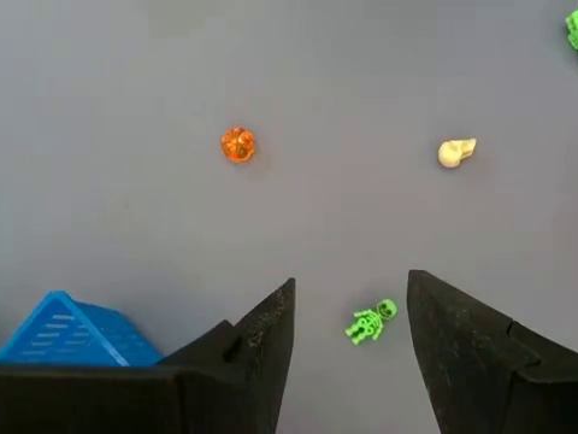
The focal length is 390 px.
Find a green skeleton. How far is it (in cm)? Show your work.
Location: (367, 326)
Edge pixels: (346, 334), (397, 311)
Size in the image = √((397 − 346)² + (334 − 311)²) = 56 px
Physical size ≈ 3.4 cm
Depth = focal length × physical size / size in the image = 390 × 3.4 / 56 = 23.7 cm
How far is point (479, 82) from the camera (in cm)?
25.6
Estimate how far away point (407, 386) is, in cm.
24.0
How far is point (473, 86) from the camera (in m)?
0.257
